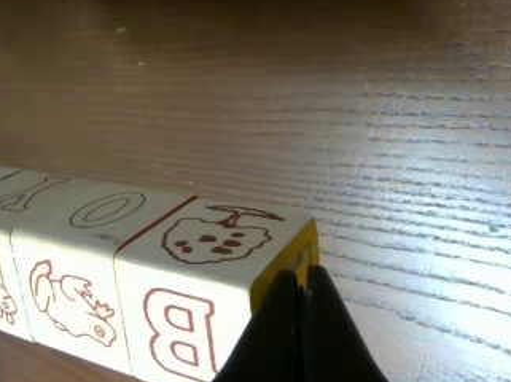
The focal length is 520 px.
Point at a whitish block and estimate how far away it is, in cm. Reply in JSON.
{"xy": [198, 268], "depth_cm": 9.8}
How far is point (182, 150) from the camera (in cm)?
22.8
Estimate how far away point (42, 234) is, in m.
0.11
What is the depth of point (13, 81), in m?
0.27
